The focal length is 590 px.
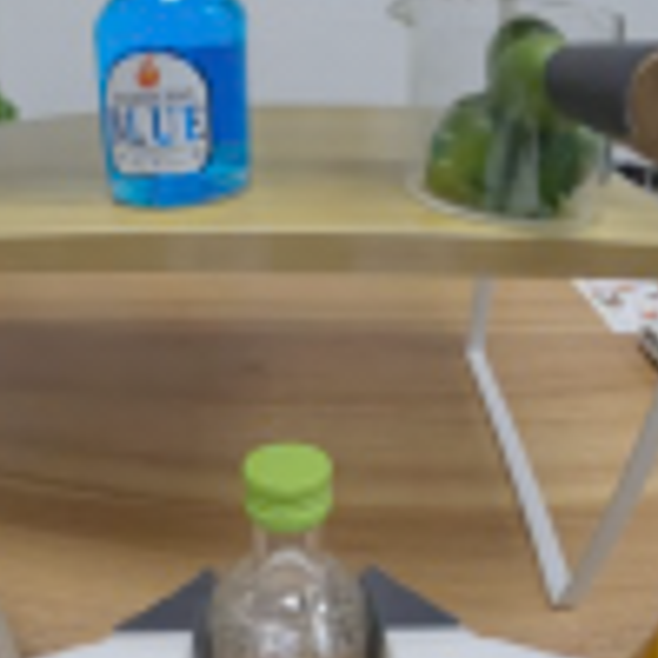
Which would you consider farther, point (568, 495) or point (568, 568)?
point (568, 495)

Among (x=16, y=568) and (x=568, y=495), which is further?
(x=568, y=495)

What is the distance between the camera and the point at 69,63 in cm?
170.6

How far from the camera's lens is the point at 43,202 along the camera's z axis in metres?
0.15

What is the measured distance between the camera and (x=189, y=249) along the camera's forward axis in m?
0.13

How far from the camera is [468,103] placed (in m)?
0.12

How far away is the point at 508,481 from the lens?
0.28m

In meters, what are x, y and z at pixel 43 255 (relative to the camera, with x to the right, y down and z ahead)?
(-0.069, -0.017, 0.127)

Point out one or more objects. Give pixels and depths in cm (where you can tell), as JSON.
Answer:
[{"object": "wooden shelf", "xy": [295, 222], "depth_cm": 13.1}, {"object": "small clear bottle", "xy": [289, 621]}, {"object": "jar", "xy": [568, 116], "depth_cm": 10.3}, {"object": "blue bottle", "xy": [169, 63], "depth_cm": 11.9}]

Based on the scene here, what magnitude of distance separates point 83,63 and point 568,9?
6.608 feet

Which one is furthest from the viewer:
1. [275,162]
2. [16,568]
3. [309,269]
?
[16,568]

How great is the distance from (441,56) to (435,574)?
0.648 feet

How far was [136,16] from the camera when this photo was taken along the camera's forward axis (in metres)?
0.12

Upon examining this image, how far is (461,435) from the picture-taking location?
30.9cm

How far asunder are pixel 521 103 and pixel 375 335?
29.0 centimetres

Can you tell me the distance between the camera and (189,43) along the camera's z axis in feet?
0.39

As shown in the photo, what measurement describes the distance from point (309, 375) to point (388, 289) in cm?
13.9

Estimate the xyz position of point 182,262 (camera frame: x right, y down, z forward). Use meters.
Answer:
(-0.033, -0.015, 0.129)
